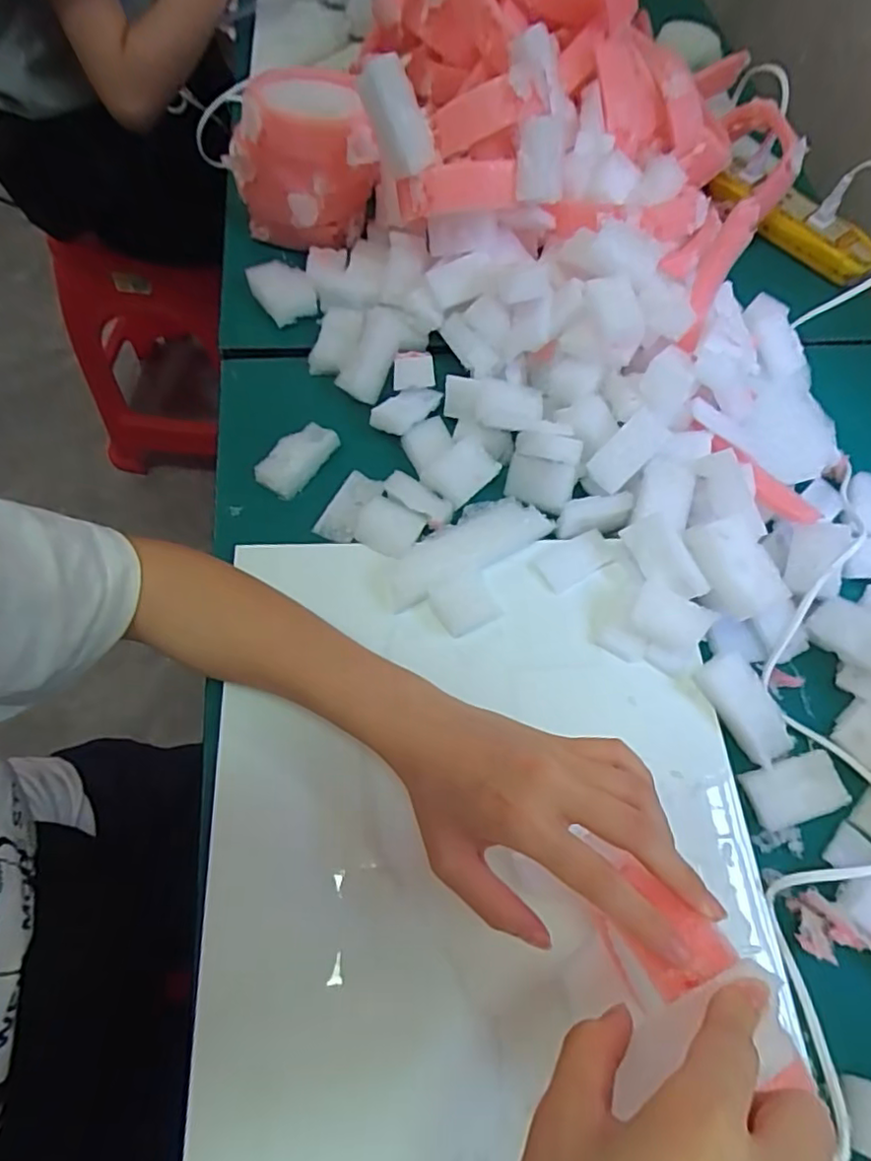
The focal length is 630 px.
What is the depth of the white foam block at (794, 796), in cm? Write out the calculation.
Opposite edges: (752, 807), (839, 775)
True size ≈ 5.5 cm
Size in pixels = √((839 - 752)² + (807 - 775)²) = 93 px
Distance from the camera = focal length × true size / size in pixels = 630 × 5.5 / 93 = 37.3 cm
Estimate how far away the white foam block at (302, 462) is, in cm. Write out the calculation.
Opposite edges: (324, 428), (267, 490)
True size ≈ 6.0 cm
Size in pixels = √((324 - 267)² + (490 - 428)²) = 84 px
Distance from the camera = focal length × true size / size in pixels = 630 × 6.0 / 84 = 45.0 cm
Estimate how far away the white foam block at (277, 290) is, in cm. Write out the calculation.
Opposite edges: (272, 260), (294, 324)
True size ≈ 5.4 cm
Size in pixels = √((294 - 272)² + (324 - 260)²) = 68 px
Distance from the camera = focal length × true size / size in pixels = 630 × 5.4 / 68 = 50.0 cm
